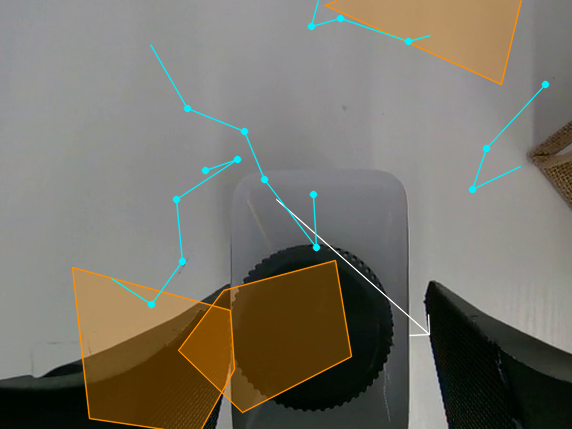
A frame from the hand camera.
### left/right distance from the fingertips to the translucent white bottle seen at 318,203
Left by 0.3 cm

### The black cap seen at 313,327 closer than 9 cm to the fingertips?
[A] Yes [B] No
[A] Yes

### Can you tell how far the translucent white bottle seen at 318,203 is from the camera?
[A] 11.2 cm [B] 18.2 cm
[A] 11.2 cm

